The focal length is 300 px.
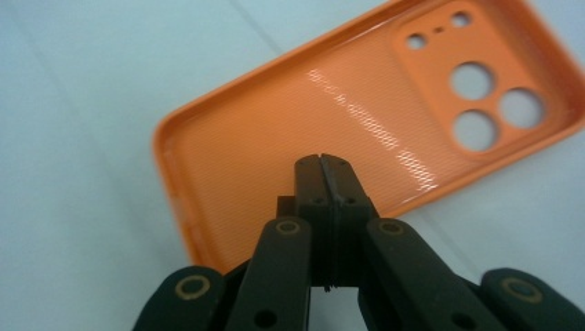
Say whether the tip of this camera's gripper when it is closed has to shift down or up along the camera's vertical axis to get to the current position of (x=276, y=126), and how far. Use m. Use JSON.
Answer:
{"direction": "up", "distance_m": 0.023}

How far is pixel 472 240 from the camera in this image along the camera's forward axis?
0.109 m

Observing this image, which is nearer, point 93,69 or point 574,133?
point 574,133

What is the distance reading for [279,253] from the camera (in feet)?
0.203

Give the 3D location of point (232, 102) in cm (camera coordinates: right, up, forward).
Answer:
(-2.6, 2.7, 13.1)

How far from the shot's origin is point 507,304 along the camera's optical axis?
0.167ft

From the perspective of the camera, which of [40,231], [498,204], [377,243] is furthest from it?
[40,231]

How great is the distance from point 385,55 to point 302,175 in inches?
2.81

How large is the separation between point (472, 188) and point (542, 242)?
0.029 m

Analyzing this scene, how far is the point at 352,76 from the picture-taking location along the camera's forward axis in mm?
126

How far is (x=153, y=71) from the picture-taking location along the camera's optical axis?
0.140 m

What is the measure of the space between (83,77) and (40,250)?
0.266 ft

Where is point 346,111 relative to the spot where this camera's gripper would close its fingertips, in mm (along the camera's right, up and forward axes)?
(14, 29, 12)

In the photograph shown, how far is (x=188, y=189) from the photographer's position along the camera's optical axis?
126 millimetres

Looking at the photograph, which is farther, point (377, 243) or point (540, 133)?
point (540, 133)

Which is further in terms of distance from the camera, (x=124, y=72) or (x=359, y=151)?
(x=124, y=72)

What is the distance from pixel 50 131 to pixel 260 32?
4.30 inches

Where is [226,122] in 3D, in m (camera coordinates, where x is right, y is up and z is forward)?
(-0.028, 0.019, 0.130)

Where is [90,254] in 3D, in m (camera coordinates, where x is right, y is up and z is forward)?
(-0.086, -0.038, 0.126)

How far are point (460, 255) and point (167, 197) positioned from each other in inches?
4.61

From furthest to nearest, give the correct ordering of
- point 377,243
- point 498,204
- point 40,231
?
1. point 40,231
2. point 498,204
3. point 377,243

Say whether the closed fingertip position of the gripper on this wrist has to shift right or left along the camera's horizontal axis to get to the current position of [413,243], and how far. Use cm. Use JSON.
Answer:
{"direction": "right", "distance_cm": 1.8}

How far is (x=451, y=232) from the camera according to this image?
0.111 m

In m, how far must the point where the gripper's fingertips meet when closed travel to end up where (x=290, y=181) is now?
0.013

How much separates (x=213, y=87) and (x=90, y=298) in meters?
0.103

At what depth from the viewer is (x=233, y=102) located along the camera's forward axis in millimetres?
131

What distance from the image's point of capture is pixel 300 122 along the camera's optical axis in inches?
4.95
